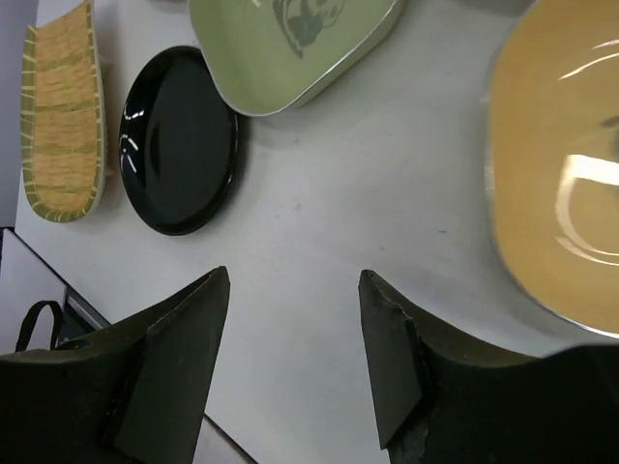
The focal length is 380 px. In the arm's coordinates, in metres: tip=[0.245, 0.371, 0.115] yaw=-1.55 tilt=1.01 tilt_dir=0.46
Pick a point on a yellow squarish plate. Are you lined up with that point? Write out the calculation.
Yellow squarish plate: at (561, 185)
Spot straight below the gripper: (390, 264)
Gap right in the image ≈ 0.087 m
Gap up in the image ≈ 0.042 m
Image right, in the arm's axes = (cos(yaw), sin(yaw)) = (cos(-1.55), sin(-1.55)) = (0.021, -1.000)
Image up, in the arm's axes = (-sin(yaw), cos(yaw)) = (1.000, 0.021)
Move = gap right × image right + gap up × image up = 0.087 × (0.021, -1.000) + 0.042 × (1.000, 0.021) = (0.044, -0.086) m
Target = tip + move = (0.245, 0.371) + (0.044, -0.086) = (0.289, 0.285) m
Distance to move = √(0.044² + (-0.086)²) = 0.097 m
Lined up (within 0.02 m)? 0.097 ≥ 0.02, so no
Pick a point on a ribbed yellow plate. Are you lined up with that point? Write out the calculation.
Ribbed yellow plate: at (63, 110)
Spot straight below the gripper: (390, 264)
Gap right in the image ≈ -0.366 m
Gap up in the image ≈ 0.152 m
Image right, in the arm's axes = (cos(yaw), sin(yaw)) = (cos(-1.55), sin(-1.55)) = (0.021, -1.000)
Image up, in the arm's axes = (-sin(yaw), cos(yaw)) = (1.000, 0.021)
Move = gap right × image right + gap up × image up = -0.366 × (0.021, -1.000) + 0.152 × (1.000, 0.021) = (0.144, 0.369) m
Target = tip + move = (0.245, 0.371) + (0.144, 0.369) = (0.389, 0.740) m
Distance to move = √(0.144² + 0.369²) = 0.396 m
Lined up (within 0.02 m)? 0.396 ≥ 0.02, so no
